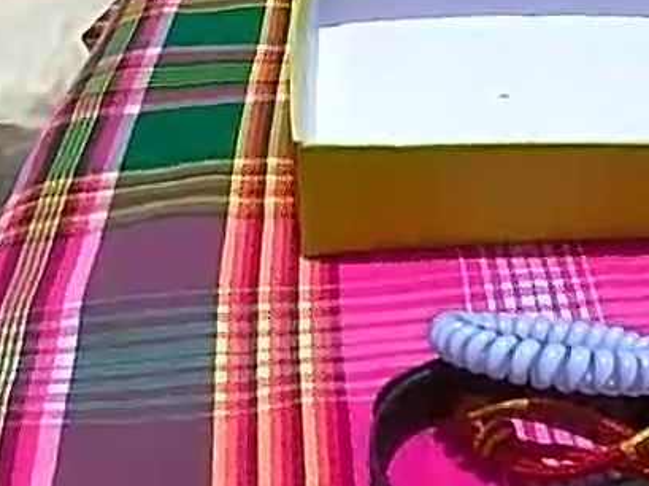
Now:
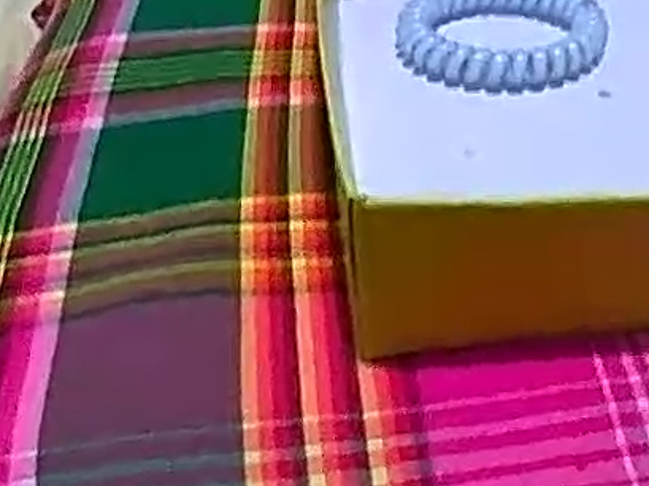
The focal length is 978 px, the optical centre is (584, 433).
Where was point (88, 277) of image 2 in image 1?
[122, 205]
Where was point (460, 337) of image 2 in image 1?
[371, 244]
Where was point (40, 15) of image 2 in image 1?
[89, 38]
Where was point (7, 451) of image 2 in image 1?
[60, 305]
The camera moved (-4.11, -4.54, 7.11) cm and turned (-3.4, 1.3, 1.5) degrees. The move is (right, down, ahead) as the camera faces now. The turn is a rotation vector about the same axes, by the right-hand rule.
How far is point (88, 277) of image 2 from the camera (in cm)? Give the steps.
Same point in image 1: (122, 205)
Lens distortion: too large to triangulate
Estimated depth ≈ 17.5 cm
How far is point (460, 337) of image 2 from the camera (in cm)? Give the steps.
Same point in image 1: (371, 244)
Lens distortion: too large to triangulate
Estimated depth ≈ 16.9 cm
